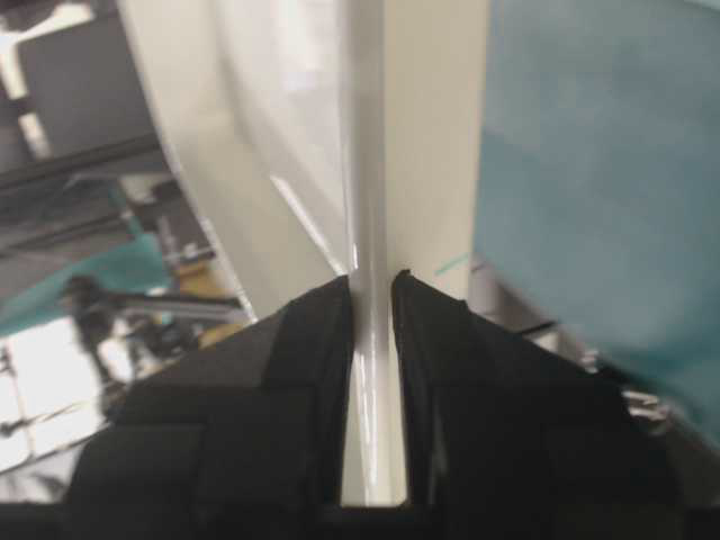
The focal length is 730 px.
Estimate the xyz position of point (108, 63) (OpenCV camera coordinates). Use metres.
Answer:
(-0.720, -0.634, 2.125)

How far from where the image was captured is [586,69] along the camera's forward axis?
0.479 metres

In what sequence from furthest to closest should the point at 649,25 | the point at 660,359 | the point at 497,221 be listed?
the point at 497,221
the point at 660,359
the point at 649,25

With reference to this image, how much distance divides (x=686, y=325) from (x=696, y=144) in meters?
0.129

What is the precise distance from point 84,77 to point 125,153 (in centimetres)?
117.6

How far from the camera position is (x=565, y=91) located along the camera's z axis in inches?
20.04

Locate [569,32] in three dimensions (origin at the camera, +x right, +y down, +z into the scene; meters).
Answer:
(0.141, -0.165, 0.482)

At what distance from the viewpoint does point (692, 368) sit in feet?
1.624

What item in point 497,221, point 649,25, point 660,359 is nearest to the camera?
point 649,25

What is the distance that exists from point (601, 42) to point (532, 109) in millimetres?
98

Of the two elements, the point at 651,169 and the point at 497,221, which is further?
the point at 497,221

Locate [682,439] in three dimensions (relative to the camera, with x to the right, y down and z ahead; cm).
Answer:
(23.4, 11.3, 52.6)

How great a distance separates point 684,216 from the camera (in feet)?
1.486

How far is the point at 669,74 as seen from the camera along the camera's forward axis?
420 mm

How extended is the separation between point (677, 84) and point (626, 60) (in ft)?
0.135

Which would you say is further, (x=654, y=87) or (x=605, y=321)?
(x=605, y=321)

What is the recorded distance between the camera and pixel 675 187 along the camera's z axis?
1.478 ft

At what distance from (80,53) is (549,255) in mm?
1883

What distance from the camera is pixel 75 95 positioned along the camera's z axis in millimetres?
2125

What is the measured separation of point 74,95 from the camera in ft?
6.969

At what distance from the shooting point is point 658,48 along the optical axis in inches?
16.55

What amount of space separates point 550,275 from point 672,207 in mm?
164
